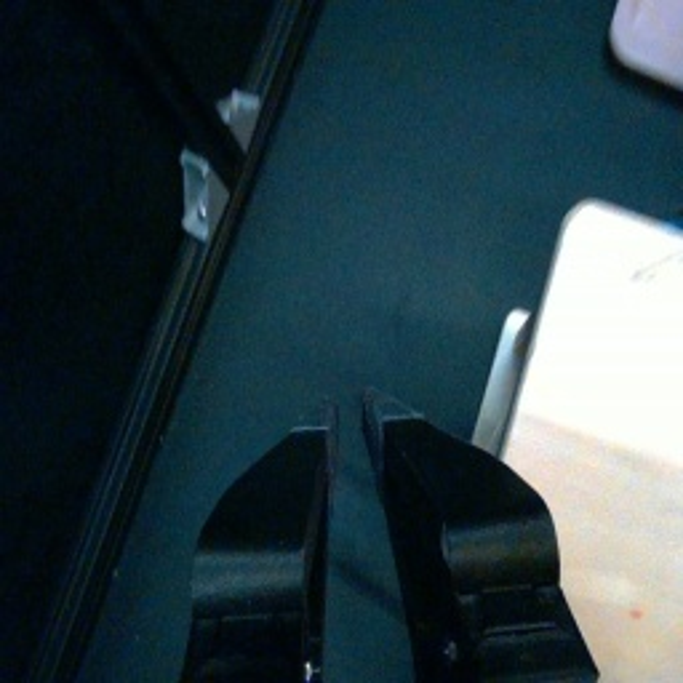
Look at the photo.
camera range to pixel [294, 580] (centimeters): 7
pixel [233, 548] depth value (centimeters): 7
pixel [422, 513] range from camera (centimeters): 8
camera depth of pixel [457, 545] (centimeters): 7
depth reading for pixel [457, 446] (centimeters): 10
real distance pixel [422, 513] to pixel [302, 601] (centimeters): 3
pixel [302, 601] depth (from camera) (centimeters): 7
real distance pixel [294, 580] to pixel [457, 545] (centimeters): 3
